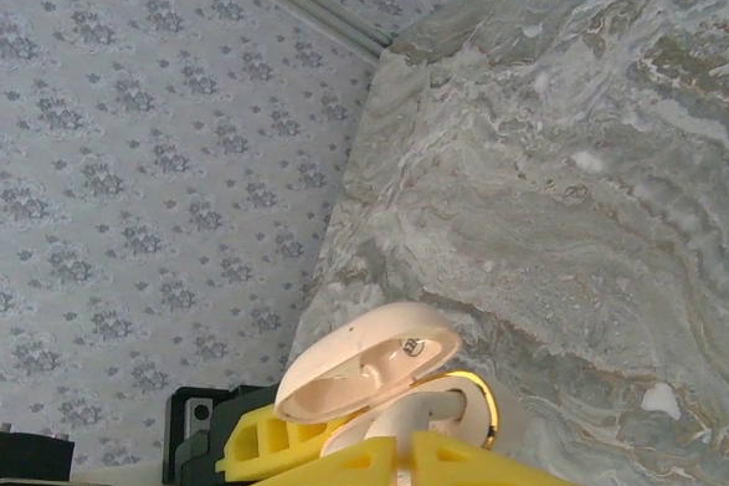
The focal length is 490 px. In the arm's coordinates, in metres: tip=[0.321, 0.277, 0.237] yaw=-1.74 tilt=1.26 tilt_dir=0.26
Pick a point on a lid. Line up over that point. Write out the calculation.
Lid: at (368, 362)
Spot straight below the gripper: right of the image
Offset right in the image ~ -0.014 m
Offset up in the image ~ 0.024 m
Image right, in the arm's axes = (cos(yaw), sin(yaw)) = (cos(-1.74), sin(-1.74)) = (-0.168, -0.986)
Image up, in the arm's axes = (-sin(yaw), cos(yaw)) = (0.986, -0.168)
Move = offset right * image right + offset up * image up = -0.014 * (-0.168, -0.986) + 0.024 * (0.986, -0.168) = (0.026, 0.010) m
Target = tip + move = (0.321, 0.277) + (0.026, 0.010) = (0.347, 0.287) m
Length of the move = sqrt(0.026**2 + 0.010**2) = 0.028 m
Lined up already (within 0.02 m)? 0.028 >= 0.02, so no
